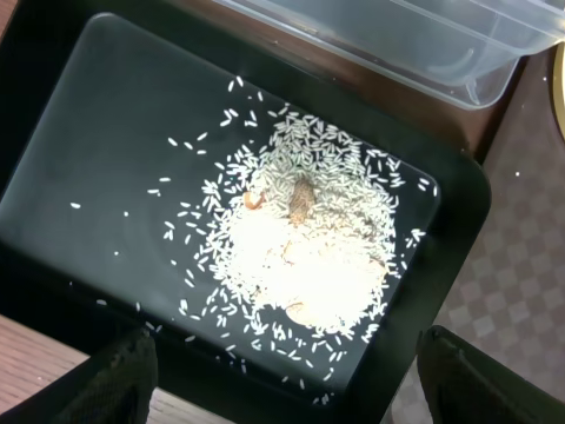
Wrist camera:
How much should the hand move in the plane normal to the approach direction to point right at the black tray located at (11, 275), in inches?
Go 6.6 inches to the left and 2.6 inches down.

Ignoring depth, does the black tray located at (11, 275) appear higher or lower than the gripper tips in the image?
The black tray located at (11, 275) is higher in the image.

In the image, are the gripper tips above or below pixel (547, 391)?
In the image, the gripper tips are above pixel (547, 391).

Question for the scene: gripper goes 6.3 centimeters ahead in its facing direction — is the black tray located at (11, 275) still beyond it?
Yes

